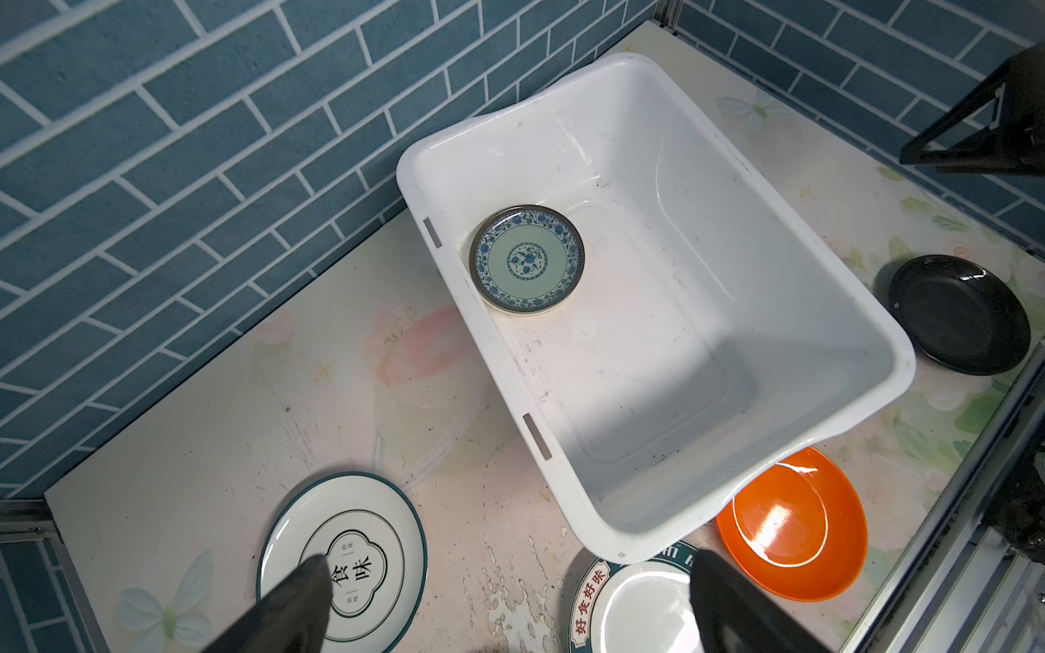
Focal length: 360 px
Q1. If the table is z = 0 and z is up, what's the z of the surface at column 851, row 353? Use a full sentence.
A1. Measured up from the table, the surface at column 851, row 353 is at 0.12 m.

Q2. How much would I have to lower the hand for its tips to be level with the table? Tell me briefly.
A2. The fingertips are 0.34 m off the table.

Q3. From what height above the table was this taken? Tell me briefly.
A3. The lens's height over the table is 0.44 m.

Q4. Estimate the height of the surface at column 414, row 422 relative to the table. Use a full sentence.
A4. Measured up from the table, the surface at column 414, row 422 is at 0.00 m.

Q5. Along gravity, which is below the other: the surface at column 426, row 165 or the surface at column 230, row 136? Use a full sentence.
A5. Of the surface at column 426, row 165 and the surface at column 230, row 136, the surface at column 426, row 165 is lower.

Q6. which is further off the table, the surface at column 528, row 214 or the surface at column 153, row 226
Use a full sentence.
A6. Of the surface at column 528, row 214 and the surface at column 153, row 226, the surface at column 153, row 226 is higher.

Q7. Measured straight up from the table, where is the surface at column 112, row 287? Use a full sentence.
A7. Relative to the table, the height of the surface at column 112, row 287 is 0.14 m.

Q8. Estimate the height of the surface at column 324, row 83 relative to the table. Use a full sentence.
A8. The surface at column 324, row 83 is 0.18 m above the table.

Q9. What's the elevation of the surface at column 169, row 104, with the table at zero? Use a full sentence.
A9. The surface at column 169, row 104 is 0.23 m above the table.

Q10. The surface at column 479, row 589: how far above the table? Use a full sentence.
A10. Measured up from the table, the surface at column 479, row 589 is at 0.00 m.

